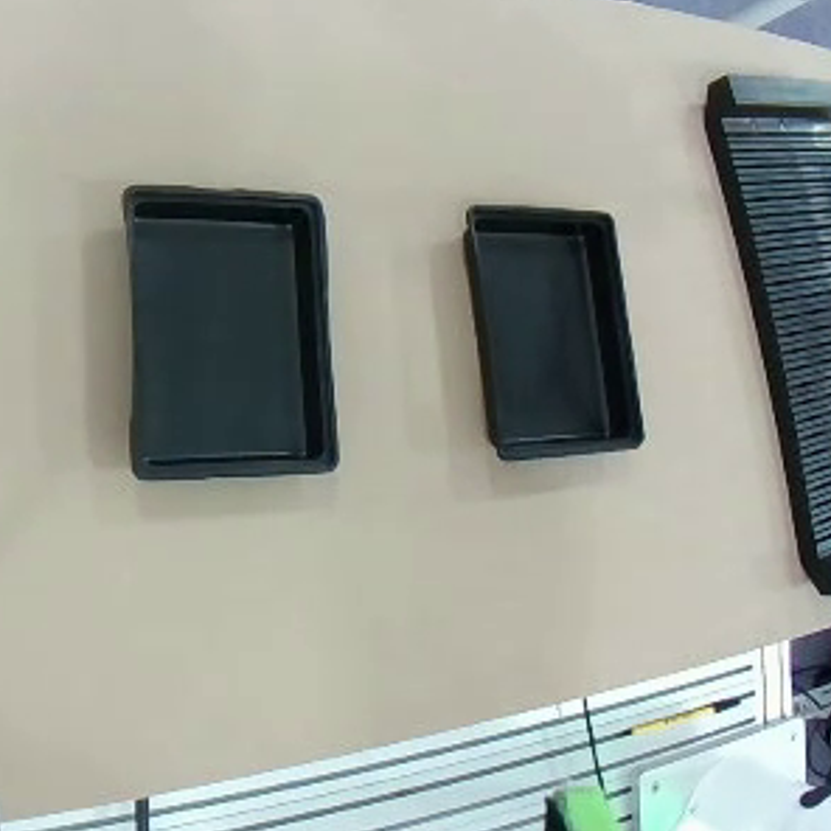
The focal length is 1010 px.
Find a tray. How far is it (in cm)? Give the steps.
Pixel: (225, 262)
Endpoints: (133, 334), (327, 330)
Apparent size = sqrt((327 - 133)^2 + (334 - 330)^2) = 194 px
Real size: about 13.0 cm
Distance from the camera = focal length * real size / apparent size = 1010 * 13.0 / 194 = 67.7 cm
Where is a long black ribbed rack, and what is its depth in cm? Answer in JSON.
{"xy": [793, 211], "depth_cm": 83.5}
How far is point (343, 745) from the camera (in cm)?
69.5
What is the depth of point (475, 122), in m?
0.74
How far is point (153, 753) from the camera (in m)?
0.65
